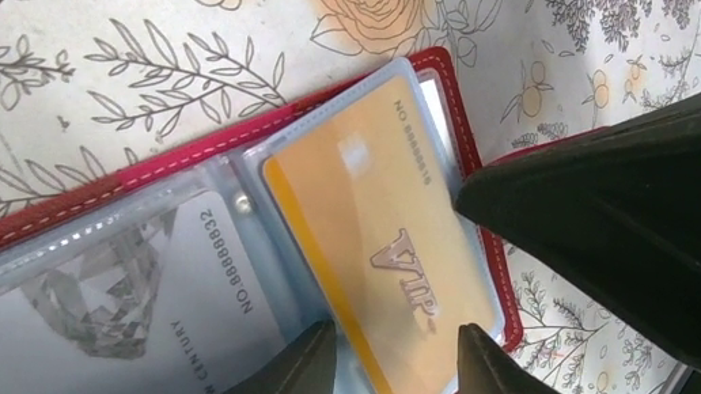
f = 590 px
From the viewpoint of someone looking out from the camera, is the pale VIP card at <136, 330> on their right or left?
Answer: left
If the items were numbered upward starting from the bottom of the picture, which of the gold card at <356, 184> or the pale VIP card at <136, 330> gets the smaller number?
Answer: the pale VIP card
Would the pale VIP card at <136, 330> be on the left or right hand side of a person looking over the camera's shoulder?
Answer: left
